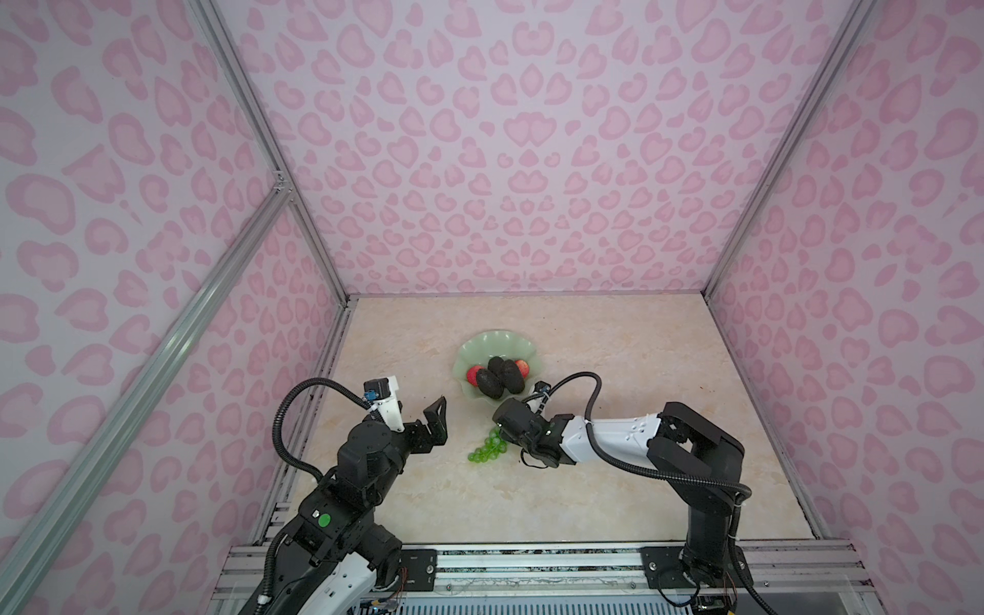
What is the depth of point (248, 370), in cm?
84.0
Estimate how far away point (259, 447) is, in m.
0.88
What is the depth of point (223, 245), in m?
0.77
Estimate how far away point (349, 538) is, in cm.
49.5
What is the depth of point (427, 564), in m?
0.75
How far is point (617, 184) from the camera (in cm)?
98.9
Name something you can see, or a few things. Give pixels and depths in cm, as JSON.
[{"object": "dark avocado", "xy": [489, 385], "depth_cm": 94.2}, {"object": "red apple", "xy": [472, 372], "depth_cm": 98.9}, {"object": "aluminium mounting rail", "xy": [594, 567], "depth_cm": 75.9}]
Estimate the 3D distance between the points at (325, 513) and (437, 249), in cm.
80.0
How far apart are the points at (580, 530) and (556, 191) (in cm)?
80.4
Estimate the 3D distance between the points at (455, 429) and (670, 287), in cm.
83.1
